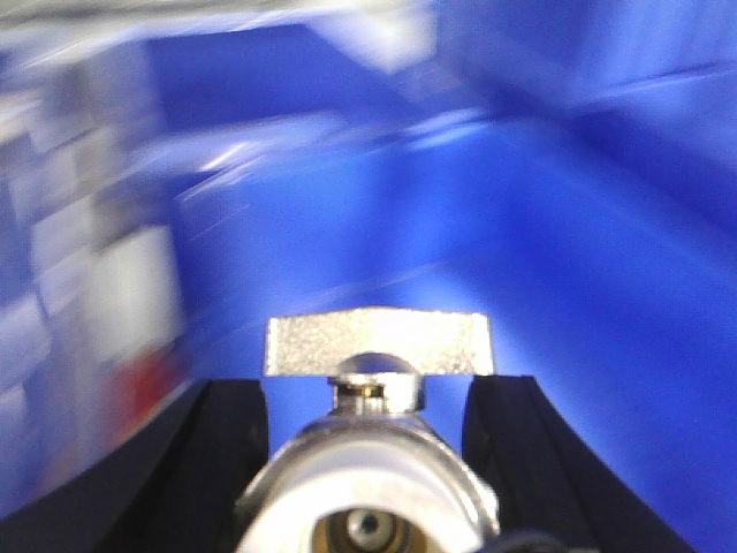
The spot at x=241, y=295 and the metal valve at x=369, y=472 differ in depth, and the closer of them is the metal valve at x=369, y=472.
The direct distance between the spot at x=541, y=396 and the blue box at x=553, y=265 works out to 48.3 centimetres.
From the camera's viewpoint, the closer of the spot at x=717, y=339 and the blue box at x=553, y=265 is the spot at x=717, y=339.
From the lens, the spot at x=541, y=396 is about 10.3 centimetres away.
The camera sees the spot at x=160, y=423 at a depth of 9.5 centimetres.
Looking through the camera, the spot at x=709, y=187 is about 50.6 centimetres away.
Relative to the camera, the spot at x=572, y=535 sits at a depth of 7.1 centimetres.
From where the picture was taken, the spot at x=525, y=183 is about 56.1 centimetres away.
